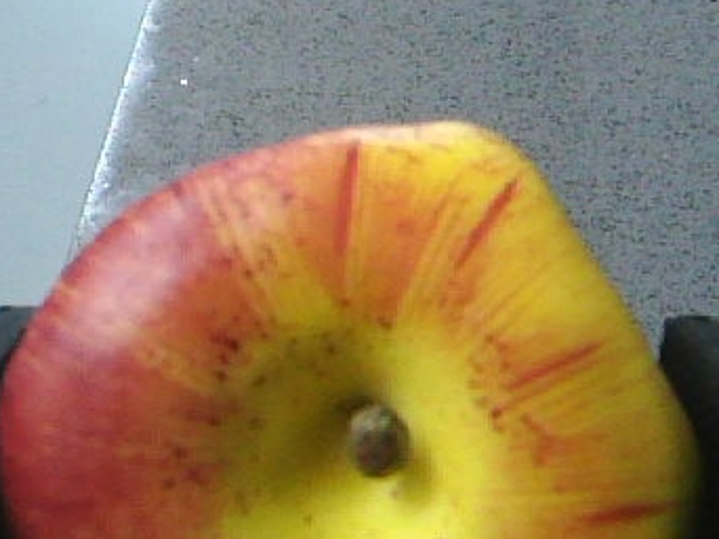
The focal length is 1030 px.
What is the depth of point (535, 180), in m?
0.106
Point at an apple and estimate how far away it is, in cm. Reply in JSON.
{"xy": [337, 411], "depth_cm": 9.8}
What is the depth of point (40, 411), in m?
0.093
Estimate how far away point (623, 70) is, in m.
0.640
